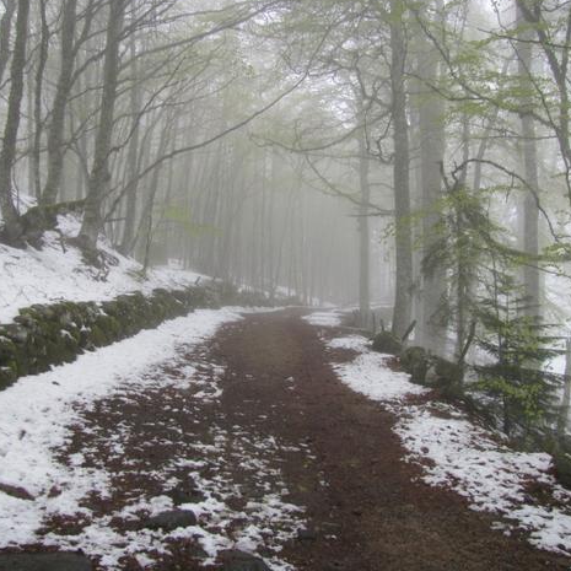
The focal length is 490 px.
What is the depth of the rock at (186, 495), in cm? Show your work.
Edge pixels: (168, 496), (204, 496)
Physical size ≈ 30.4 cm
Size in the image = 204 − 168 = 36 px
Depth = focal length × physical size / size in the image = 490 × 30.4 / 36 = 413.8 cm
